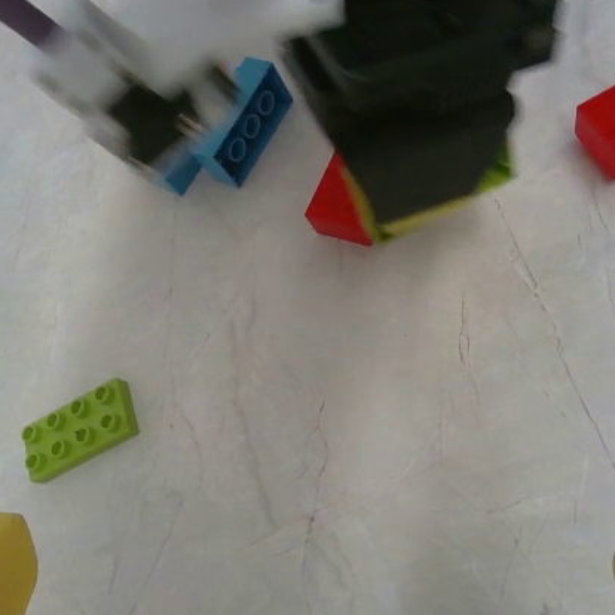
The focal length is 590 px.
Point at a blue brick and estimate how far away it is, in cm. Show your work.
Position in the image: (230, 150)
Edges: (215, 177), (274, 67)
Size in the image = √((274 - 215)² + (177 - 67)²) = 125 px
Real size ≈ 6.7 cm
Depth = focal length · real size / size in the image = 590 · 6.7 / 125 = 31.6 cm
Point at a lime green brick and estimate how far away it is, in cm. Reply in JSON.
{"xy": [98, 419], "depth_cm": 30.1}
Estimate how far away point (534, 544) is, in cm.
22.3
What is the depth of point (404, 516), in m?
0.242
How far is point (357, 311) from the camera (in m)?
0.281
